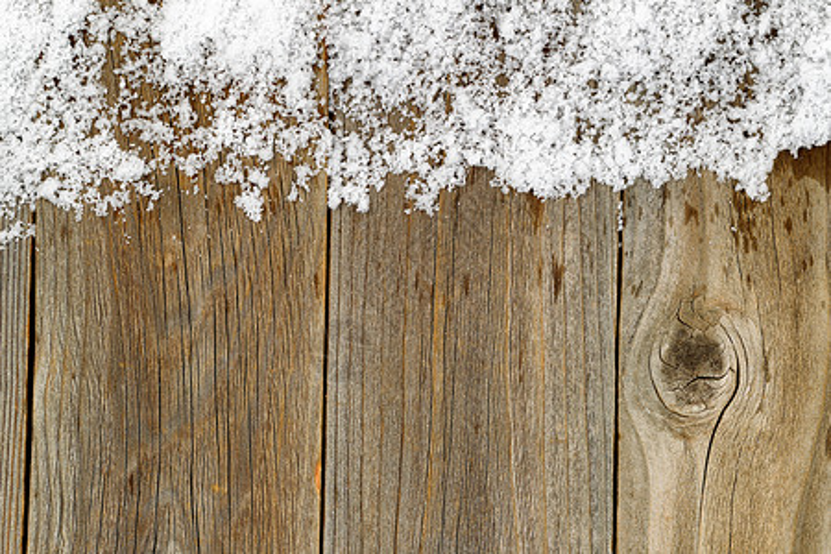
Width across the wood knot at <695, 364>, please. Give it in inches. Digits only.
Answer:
1.6
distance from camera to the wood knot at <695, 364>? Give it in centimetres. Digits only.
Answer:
37.6
